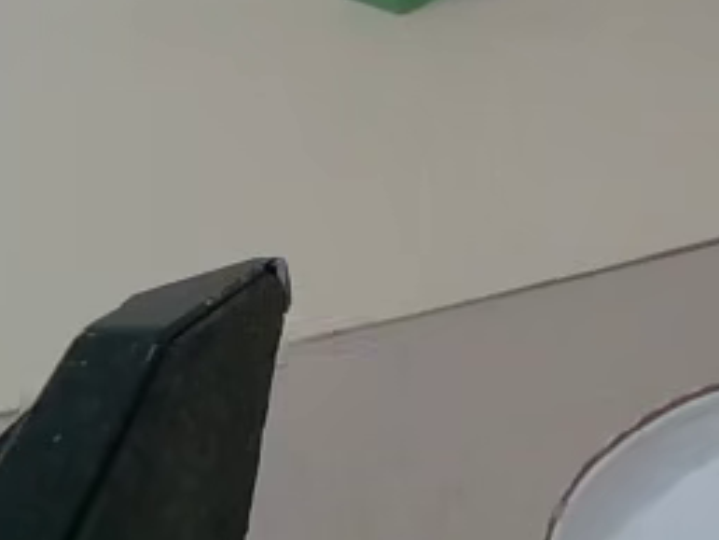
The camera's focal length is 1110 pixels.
Operator: is pixel [247, 367] behind pixel [356, 9] depth-wise
Answer yes or no.
Robot: No.
Operator: Is the distance from the camera to pixel [518, 351] greater than the distance to pixel [684, 505]? Answer yes or no.
Robot: Yes.
Operator: Please determine whether pixel [605, 463] is closer to the camera than pixel [490, 309]. Answer yes or no.
Robot: Yes.
Operator: Estimate the distance between the camera and pixel [698, 331]. Answer in centimetres. A rough figure will do. Spell it out.
Robot: Twenty-four centimetres.
